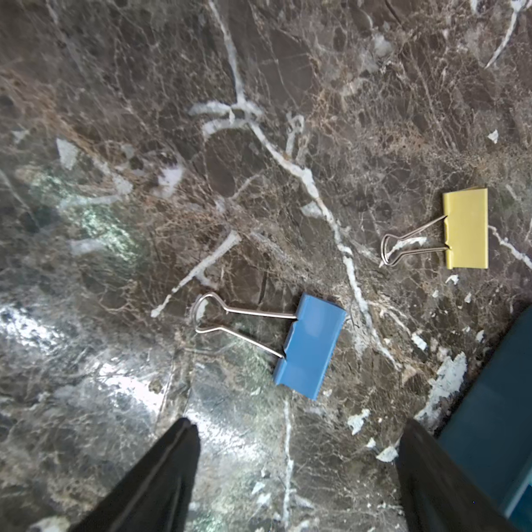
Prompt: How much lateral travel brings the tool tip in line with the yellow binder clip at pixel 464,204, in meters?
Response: Right by 0.111 m.

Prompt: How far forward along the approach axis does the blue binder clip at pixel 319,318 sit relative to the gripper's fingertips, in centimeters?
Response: About 7.4 cm.

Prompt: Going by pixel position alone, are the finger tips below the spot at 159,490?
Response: No.

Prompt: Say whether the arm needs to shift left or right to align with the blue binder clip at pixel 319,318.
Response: Right.

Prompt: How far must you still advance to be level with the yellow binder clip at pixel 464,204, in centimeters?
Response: About 13.1 cm.

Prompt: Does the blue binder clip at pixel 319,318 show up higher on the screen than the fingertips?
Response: Yes.

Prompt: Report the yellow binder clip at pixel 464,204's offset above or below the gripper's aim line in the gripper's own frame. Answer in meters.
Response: Up by 0.033 m.

